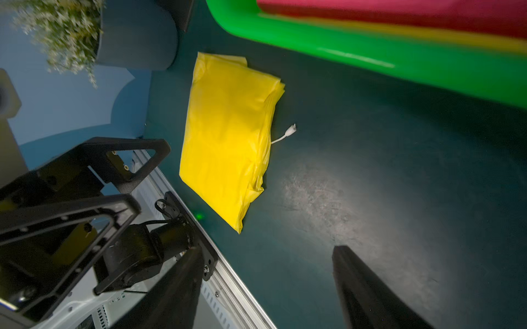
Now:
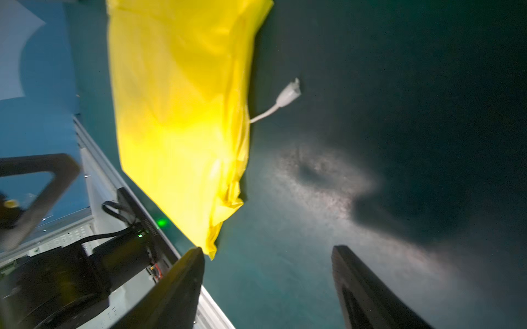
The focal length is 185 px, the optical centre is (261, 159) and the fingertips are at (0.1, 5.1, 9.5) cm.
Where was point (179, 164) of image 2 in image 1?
[226, 168]
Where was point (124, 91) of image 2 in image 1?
[194, 124]
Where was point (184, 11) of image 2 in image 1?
[241, 91]
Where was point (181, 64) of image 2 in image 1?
[237, 113]
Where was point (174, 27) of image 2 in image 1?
[234, 95]
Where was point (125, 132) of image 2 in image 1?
[189, 148]
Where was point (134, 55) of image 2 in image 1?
[206, 106]
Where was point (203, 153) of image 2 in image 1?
[243, 160]
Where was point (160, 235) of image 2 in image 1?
[197, 225]
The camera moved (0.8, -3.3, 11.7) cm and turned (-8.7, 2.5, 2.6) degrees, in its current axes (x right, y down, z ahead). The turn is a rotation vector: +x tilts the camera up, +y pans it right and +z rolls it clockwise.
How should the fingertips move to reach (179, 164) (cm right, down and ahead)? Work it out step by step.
In image 1: (226, 168)
Lens distortion: small
Without the rotation = (226, 168) rotated by (8.7, -2.5, -2.6) degrees = (217, 142)
Shift in x = 217 − 179 = 38 px
Pixels from centre = 217 − 261 = -44 px
Depth = (focal length × move right − pixels from centre × move ahead) / shift = (185 × 0.8 − (-44) × 11.7) / 38 = (148 − (-514.8)) / 38 = 662.8 / 38 = 17.4 cm
Right of the camera = (x − centre x) × depth / focal length = (179 − 261) × 17.4 / 185 = -7.7 cm
Down from the camera = (y − centre y) × depth / focal length = (164 − 159) × 17.4 / 185 = 0.5 cm
Offset = (right, down, depth) − fingertips = (-7.7, 0.5, 17.4) − (0.1, 5.1, 9.5) = (-7.8, -4.6, 7.9) cm
If I closed now, would that point be between the fingertips? no
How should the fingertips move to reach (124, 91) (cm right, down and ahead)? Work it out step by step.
In image 1: (194, 124)
Lens distortion: small
Without the rotation = (194, 124) rotated by (8.7, -2.5, -2.6) degrees = (179, 96)
Shift in x = 179 − 124 = 55 px
Pixels from centre = 179 − 261 = -82 px
Depth = (focal length × move right − pixels from centre × move ahead) / shift = (185 × 0.8 − (-82) × 11.7) / 55 = (148 − (-959.4)) / 55 = 1107.4 / 55 = 20.1 cm
Right of the camera ≈ -15.0 cm
Down from the camera ≈ -7.0 cm
Offset = (right, down, depth) − fingertips = (-15.0, -7.0, 20.1) − (0.1, 5.1, 9.5) = (-15.1, -12.1, 10.6) cm
If I closed now, would that point be between the fingertips? no
